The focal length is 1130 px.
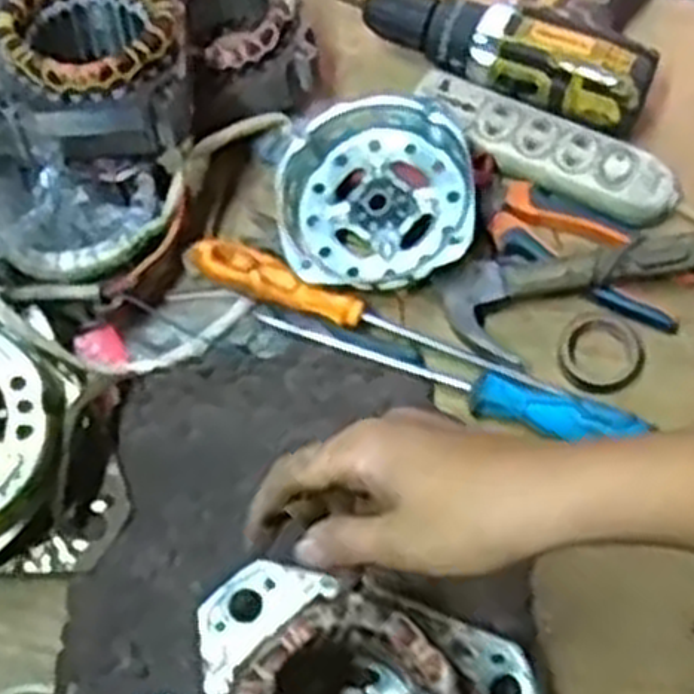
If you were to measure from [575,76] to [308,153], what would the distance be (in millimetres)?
177

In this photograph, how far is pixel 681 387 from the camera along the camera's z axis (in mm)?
684

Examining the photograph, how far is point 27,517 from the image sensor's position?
0.60 metres

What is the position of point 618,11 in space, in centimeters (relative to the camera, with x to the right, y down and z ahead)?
(18.5, -22.8, 76.2)

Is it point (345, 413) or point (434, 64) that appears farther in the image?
point (434, 64)

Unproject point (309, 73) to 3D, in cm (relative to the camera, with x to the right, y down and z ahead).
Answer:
(-2.4, -17.8, 73.2)

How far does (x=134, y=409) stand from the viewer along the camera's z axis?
2.129ft

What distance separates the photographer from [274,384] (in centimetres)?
65.7

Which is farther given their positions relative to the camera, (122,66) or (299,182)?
(299,182)

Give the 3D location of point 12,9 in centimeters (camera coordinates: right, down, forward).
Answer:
(-18.8, -19.0, 63.7)

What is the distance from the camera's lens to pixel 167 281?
0.72 meters

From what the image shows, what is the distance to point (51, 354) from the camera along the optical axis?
647mm

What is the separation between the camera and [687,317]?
693mm

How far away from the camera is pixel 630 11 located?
2.580 feet

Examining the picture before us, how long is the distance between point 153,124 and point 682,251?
31.7 cm

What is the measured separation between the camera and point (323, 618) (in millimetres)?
532

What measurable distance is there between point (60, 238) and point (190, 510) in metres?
0.18

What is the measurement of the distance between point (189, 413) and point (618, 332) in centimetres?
26.4

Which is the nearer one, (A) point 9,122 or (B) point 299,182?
(A) point 9,122

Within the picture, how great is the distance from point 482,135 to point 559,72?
0.06 metres

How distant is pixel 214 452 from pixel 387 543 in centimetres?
22.7
